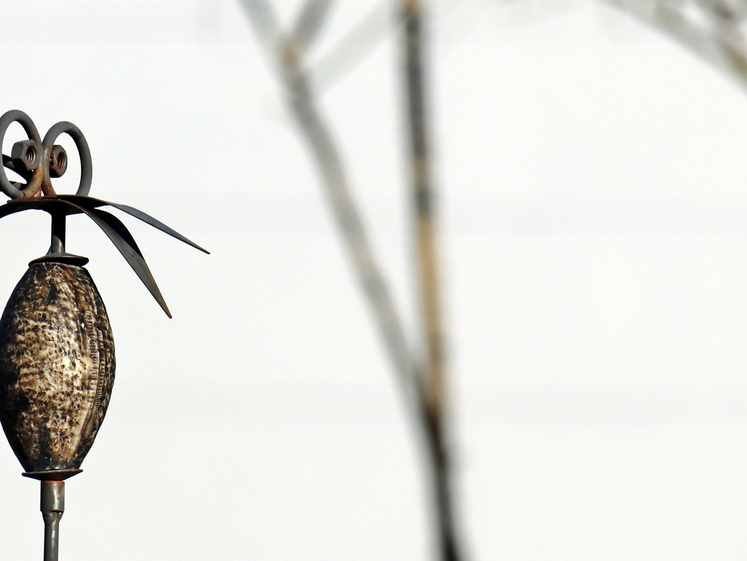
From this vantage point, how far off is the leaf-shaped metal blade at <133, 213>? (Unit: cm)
around 93.0 centimeters
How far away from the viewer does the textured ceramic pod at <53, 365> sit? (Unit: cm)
around 89.4 centimeters
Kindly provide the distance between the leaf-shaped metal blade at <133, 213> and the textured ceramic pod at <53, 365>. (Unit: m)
around 0.107 meters
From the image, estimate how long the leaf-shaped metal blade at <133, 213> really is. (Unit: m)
around 0.097 meters
